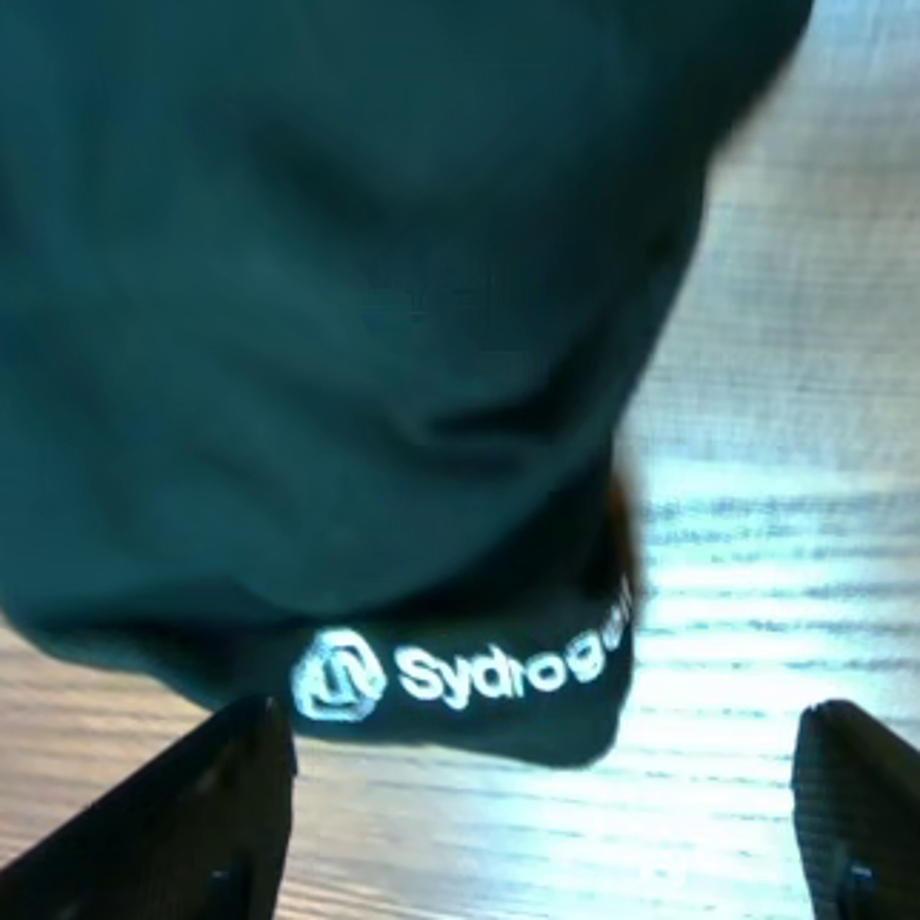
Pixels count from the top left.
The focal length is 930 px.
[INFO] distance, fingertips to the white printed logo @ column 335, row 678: 9 centimetres
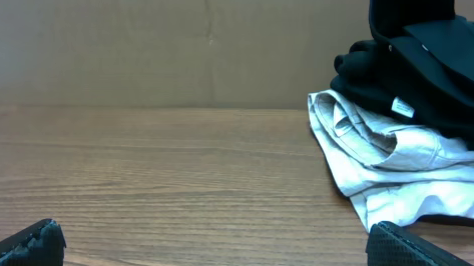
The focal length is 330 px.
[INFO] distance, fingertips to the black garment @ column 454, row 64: 32 centimetres
